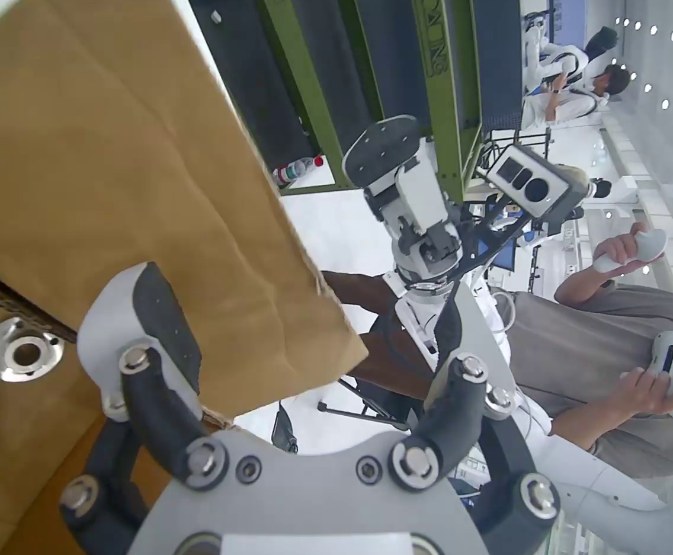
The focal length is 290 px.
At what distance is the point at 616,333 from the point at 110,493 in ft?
3.06

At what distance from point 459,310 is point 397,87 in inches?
42.84

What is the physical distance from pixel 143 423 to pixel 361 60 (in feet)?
3.72

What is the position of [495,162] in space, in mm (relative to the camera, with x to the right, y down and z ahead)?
(138, -100, 250)

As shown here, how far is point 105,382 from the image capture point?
7.6 cm

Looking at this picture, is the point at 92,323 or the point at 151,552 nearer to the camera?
the point at 151,552

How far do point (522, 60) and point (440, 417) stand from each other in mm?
1189

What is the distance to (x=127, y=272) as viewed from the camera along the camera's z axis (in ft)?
0.30

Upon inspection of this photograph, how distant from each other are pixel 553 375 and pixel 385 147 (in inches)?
28.64

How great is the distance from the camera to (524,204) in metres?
0.23

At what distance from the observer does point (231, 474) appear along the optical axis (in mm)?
56

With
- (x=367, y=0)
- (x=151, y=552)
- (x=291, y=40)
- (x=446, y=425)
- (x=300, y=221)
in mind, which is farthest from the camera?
(x=300, y=221)

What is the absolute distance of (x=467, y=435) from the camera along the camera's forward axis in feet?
0.24

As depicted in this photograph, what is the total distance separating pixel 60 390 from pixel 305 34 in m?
0.83

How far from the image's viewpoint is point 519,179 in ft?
0.77

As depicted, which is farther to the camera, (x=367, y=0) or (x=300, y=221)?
(x=300, y=221)

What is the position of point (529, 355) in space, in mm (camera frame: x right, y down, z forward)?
(462, 187, 700)

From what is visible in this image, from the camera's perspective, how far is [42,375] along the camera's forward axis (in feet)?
0.67

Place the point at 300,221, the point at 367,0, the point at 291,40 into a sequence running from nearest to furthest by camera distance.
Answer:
1. the point at 291,40
2. the point at 367,0
3. the point at 300,221

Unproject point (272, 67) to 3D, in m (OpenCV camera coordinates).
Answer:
(-0.233, -0.769, 0.977)

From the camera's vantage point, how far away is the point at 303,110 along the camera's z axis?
3.646 ft

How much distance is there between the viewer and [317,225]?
156.4cm

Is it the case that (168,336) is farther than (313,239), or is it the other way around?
(313,239)
